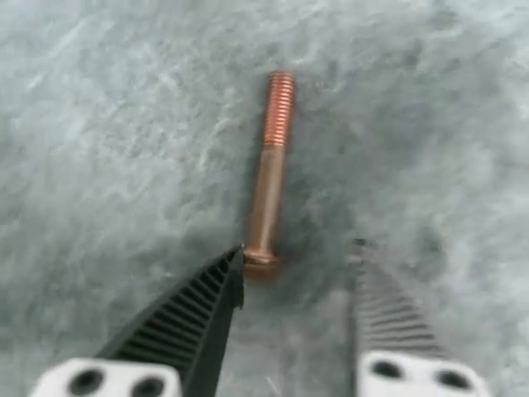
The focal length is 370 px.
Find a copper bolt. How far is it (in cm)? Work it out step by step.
Position in the image: (259, 258)
Endpoints: (258, 277), (279, 71)
Span in pixels = sqrt((279 - 258)**2 + (277 - 71)**2) = 207 px
Actual span ~ 7.4 cm
Distance from the camera = focal length * actual span / span in pixels = 370 * 7.4 / 207 = 13.2 cm
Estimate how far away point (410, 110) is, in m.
0.135
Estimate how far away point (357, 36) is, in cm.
13.5
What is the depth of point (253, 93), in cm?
13.6
